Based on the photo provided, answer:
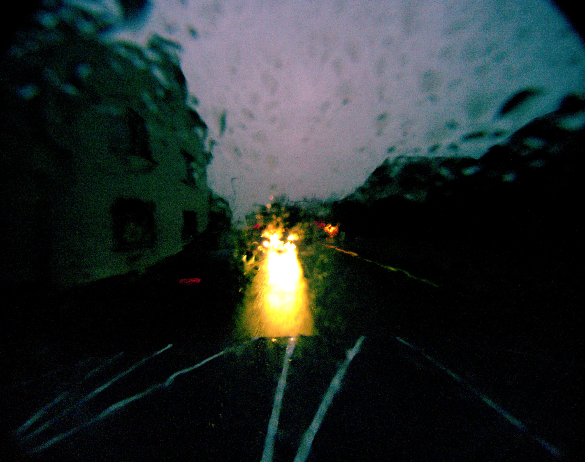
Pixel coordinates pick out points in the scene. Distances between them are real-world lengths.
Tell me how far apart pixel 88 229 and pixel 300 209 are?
113 ft

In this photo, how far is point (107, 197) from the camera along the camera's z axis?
5324 mm

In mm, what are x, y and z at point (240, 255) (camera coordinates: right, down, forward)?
(-1515, 618, 5823)

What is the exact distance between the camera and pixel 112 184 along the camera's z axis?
5486 mm

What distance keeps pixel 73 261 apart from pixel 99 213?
127 cm

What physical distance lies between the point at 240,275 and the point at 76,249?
3.61m

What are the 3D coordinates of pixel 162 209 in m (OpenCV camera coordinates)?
(-4.92, -0.90, 7.70)

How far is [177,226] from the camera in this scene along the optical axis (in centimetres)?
866

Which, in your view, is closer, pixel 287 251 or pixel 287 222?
pixel 287 251

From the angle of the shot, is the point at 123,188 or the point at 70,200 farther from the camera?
the point at 123,188

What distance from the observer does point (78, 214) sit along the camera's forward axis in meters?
4.59

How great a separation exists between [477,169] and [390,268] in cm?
1367

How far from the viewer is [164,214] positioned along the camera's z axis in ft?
25.6

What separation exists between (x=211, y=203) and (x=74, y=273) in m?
29.6

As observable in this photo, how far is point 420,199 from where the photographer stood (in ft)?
27.0

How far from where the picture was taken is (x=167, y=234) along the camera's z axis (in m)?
7.99

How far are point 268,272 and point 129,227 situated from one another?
16.7 feet

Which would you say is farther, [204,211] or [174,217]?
[204,211]

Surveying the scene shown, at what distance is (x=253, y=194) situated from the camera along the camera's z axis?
121ft

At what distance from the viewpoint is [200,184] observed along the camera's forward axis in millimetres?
11231

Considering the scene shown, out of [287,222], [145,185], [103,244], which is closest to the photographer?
[103,244]

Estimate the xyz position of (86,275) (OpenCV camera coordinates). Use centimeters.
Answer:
(-479, 97, 475)

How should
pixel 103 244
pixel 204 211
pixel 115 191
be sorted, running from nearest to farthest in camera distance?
pixel 103 244 → pixel 115 191 → pixel 204 211
